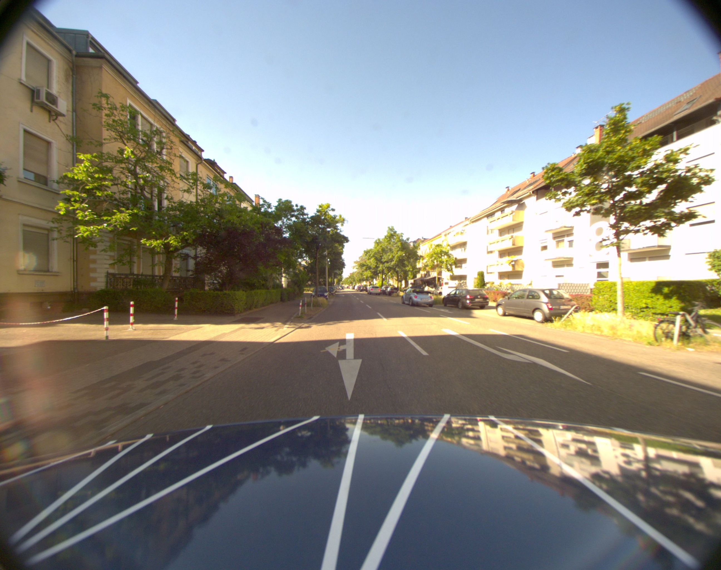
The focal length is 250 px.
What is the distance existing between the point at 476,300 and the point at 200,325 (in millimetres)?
15440

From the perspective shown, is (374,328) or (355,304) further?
(355,304)

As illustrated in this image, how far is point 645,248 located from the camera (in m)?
16.7

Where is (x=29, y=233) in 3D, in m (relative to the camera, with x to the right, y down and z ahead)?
(-13.57, -2.23, 10.32)

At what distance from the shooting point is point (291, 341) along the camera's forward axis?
26.5 ft

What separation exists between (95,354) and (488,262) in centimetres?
3810

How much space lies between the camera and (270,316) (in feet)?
44.2

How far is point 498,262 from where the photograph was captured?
30534mm

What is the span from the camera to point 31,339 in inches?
288

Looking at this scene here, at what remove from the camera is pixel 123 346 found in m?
6.86

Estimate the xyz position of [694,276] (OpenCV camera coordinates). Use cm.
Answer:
(1953, -67, 1485)

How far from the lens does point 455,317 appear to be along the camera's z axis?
536 inches

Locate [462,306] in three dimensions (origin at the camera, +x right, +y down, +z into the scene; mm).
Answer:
(6831, 1252, 17200)

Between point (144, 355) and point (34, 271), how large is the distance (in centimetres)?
960

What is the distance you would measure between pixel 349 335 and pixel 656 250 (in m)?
20.8

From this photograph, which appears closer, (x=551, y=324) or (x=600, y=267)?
(x=551, y=324)

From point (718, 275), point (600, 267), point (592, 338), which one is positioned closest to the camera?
point (592, 338)

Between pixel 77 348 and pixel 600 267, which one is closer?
pixel 77 348

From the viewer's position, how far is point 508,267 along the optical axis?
28.9 metres

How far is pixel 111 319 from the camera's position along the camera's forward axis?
429 inches

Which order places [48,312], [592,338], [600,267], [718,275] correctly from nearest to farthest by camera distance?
[592,338] < [48,312] < [718,275] < [600,267]

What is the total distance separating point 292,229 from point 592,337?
55.0ft

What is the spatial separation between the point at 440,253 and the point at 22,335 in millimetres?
23806
